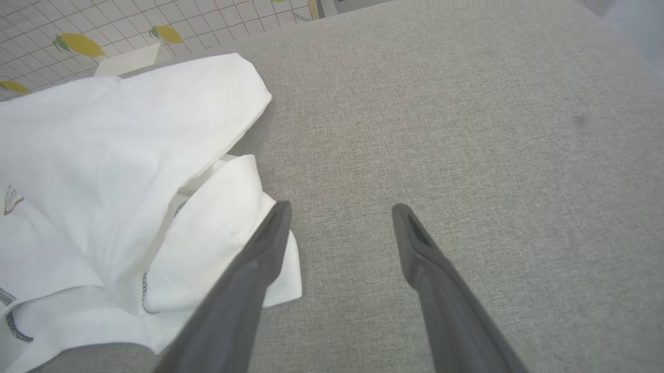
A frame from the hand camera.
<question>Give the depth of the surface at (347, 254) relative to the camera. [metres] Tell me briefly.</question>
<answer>0.166 metres or so.</answer>
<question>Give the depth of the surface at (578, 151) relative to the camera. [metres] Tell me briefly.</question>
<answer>0.179 metres or so.</answer>
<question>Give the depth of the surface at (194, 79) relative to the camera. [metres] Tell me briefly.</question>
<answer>0.227 metres or so.</answer>
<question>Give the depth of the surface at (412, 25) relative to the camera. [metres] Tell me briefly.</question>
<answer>0.263 metres or so.</answer>
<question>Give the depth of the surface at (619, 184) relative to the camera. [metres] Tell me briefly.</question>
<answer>0.166 metres or so.</answer>
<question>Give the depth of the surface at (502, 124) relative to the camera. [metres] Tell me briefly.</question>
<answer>0.193 metres or so.</answer>
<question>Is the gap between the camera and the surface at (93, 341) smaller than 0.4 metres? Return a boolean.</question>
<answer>true</answer>
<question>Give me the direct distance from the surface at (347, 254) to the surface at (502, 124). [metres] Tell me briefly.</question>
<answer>Around 0.153 metres.</answer>
